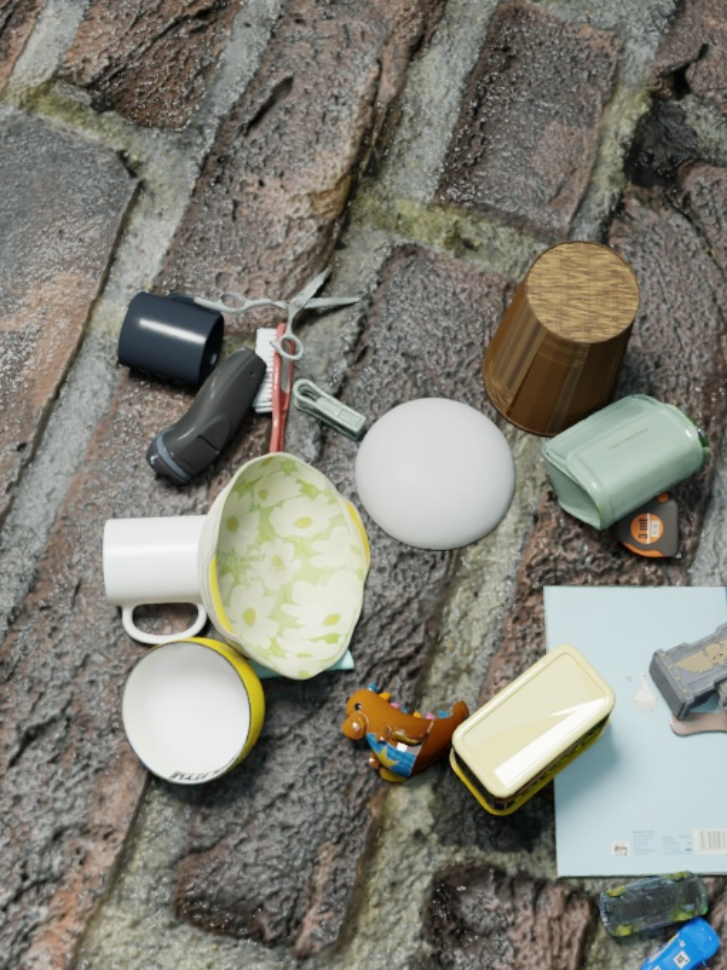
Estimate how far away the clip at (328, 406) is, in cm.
121.6
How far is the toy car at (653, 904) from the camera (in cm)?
108.1
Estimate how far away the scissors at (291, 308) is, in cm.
122.5
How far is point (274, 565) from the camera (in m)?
1.073
